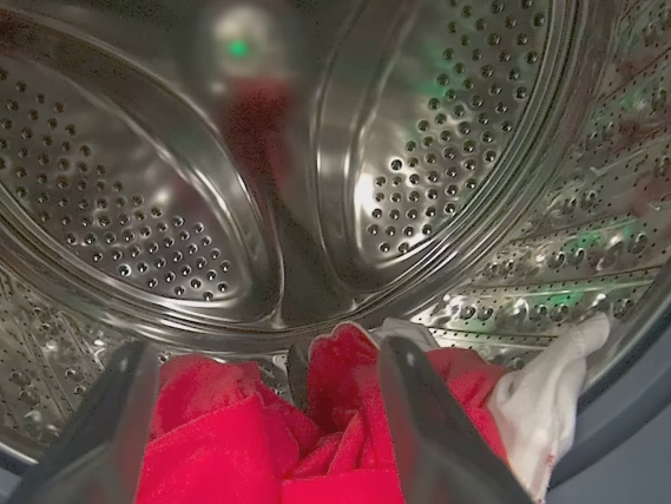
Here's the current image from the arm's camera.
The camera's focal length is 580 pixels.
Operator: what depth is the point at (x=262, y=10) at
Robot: 42.4 cm
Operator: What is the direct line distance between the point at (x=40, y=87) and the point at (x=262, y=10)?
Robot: 17.7 cm
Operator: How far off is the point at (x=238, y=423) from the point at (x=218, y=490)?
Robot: 2.6 cm
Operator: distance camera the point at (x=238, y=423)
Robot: 21.7 cm
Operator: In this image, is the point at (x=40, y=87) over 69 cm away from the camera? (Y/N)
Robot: N
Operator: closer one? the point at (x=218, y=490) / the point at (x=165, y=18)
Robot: the point at (x=218, y=490)
